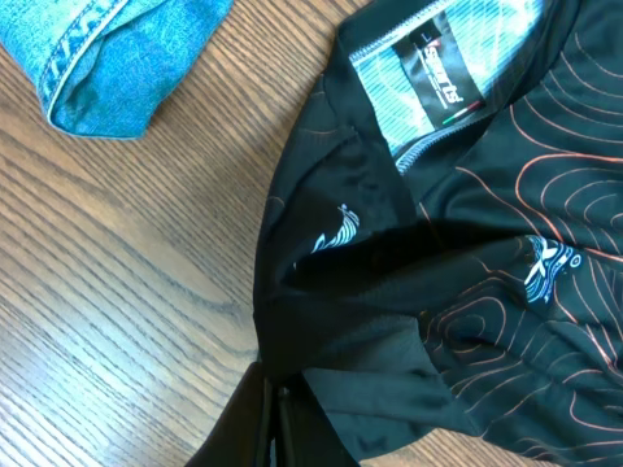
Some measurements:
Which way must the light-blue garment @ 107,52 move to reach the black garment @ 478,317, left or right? right
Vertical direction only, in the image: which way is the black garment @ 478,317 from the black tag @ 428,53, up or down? down
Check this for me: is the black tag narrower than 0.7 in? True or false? false
